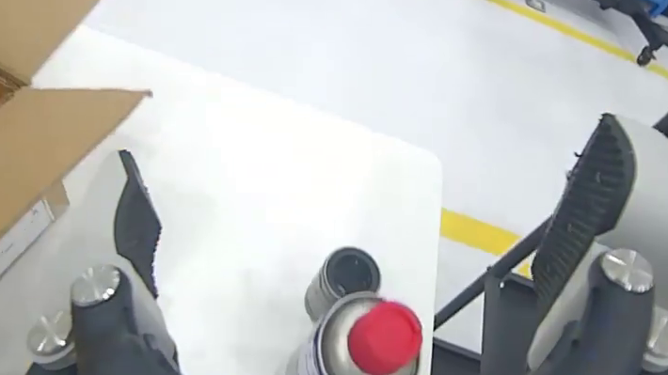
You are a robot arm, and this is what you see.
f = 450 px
narrower than 0.02 metres, the red cap at (389, 335)? no
